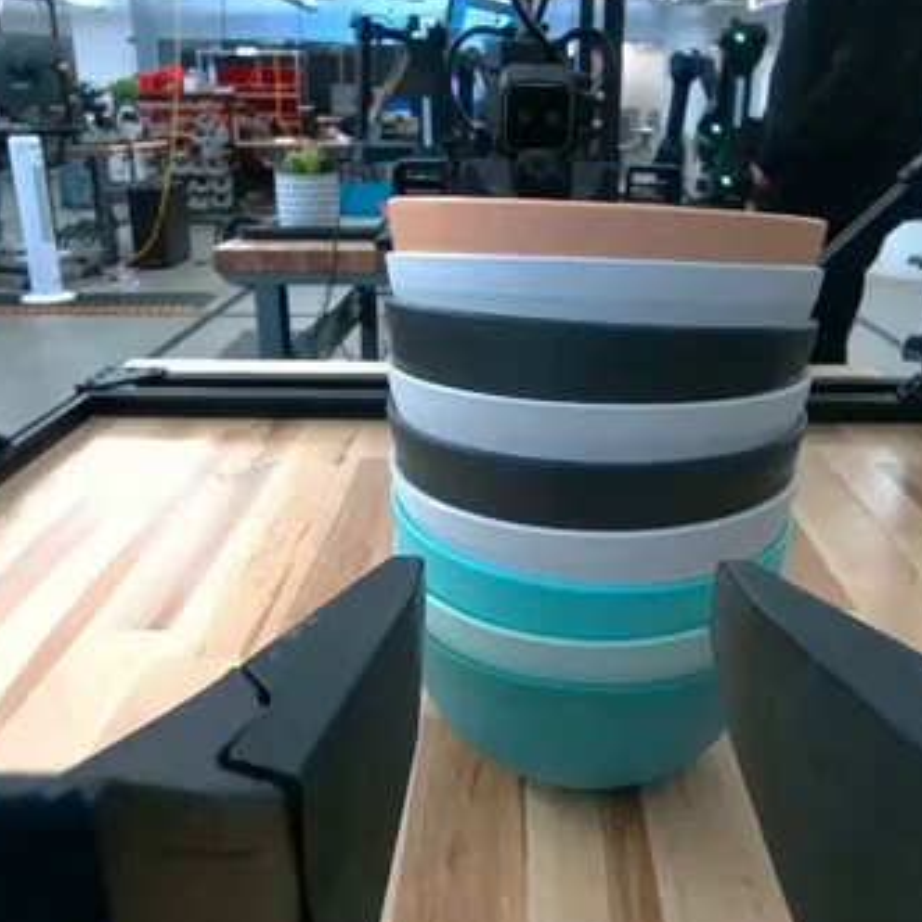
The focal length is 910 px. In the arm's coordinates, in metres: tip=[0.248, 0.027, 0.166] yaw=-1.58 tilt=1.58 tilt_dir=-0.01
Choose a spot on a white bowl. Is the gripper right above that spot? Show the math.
White bowl: at (616, 291)
Where the gripper would land: below the image
Offset right in the image ≈ 0.019 m
Offset up in the image ≈ 0.141 m
Image right, in the arm's axes = (cos(yaw), sin(yaw)) = (cos(-1.58), sin(-1.58)) = (-0.009, -1.000)
Image up, in the arm's axes = (-sin(yaw), cos(yaw)) = (1.000, -0.009)
Move = offset right × image right + offset up × image up = 0.019 × (-0.009, -1.000) + 0.141 × (1.000, -0.009) = (0.141, -0.020) m
Target = tip + move = (0.248, 0.027) + (0.141, -0.020) = (0.389, 0.007) m
Length of the move = √(0.141² + (-0.020)²) = 0.142 m
Lined up (within 0.02 m)? 0.142 ≥ 0.02, so no
